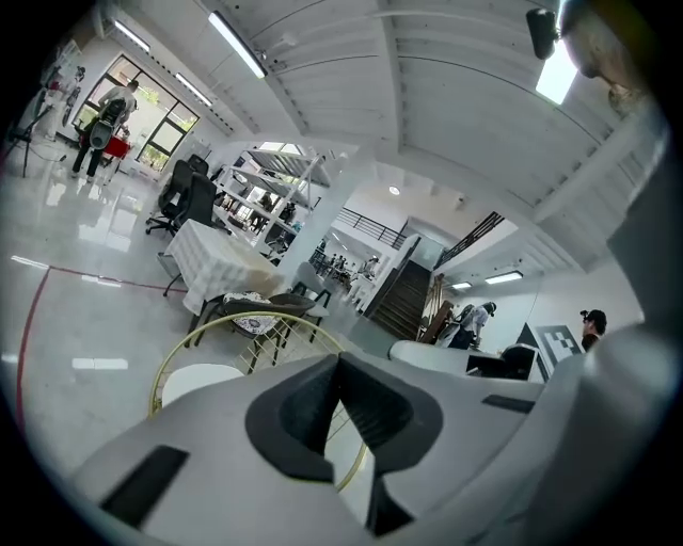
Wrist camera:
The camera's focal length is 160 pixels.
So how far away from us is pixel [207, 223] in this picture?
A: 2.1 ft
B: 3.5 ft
B
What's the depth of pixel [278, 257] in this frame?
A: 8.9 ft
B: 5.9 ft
B
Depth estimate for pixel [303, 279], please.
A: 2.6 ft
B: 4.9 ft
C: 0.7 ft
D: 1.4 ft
B
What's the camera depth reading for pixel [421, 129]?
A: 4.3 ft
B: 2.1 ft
A
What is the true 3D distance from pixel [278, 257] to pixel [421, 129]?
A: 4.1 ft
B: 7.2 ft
B
